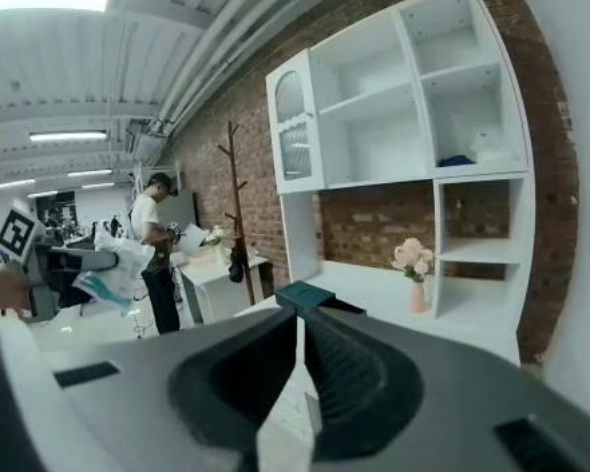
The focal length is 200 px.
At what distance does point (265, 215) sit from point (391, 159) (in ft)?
3.620

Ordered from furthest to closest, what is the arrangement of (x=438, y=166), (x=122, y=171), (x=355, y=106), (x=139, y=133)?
(x=122, y=171) > (x=139, y=133) > (x=355, y=106) > (x=438, y=166)

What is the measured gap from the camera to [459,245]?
622mm

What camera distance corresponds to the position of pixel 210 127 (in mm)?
2087

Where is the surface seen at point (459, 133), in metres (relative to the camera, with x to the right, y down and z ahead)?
(0.627, -0.369, 0.568)

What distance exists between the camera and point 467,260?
0.517 m

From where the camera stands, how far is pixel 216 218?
236.3cm

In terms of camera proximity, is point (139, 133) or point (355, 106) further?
point (139, 133)

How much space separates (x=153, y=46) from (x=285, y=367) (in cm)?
274.9

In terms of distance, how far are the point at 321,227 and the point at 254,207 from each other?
73.3 centimetres

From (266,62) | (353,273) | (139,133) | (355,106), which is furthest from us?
(139,133)

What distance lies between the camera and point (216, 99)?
1908 millimetres

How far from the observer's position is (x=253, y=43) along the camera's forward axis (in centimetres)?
122.9

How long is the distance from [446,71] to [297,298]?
971 millimetres

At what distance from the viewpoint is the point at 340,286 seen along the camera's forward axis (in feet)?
3.372

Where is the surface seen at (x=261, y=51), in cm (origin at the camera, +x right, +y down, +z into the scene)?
(-29.2, -156.1, 127.9)

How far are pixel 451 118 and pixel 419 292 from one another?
0.677 metres

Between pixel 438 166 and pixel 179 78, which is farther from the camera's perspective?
pixel 179 78

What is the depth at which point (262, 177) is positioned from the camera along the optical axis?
1583 millimetres

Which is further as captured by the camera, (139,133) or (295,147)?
(139,133)

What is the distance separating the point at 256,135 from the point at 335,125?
36.94 inches

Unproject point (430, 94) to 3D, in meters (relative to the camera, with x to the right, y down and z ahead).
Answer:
(0.498, -0.499, 0.537)

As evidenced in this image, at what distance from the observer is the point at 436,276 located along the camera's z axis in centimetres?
59.1
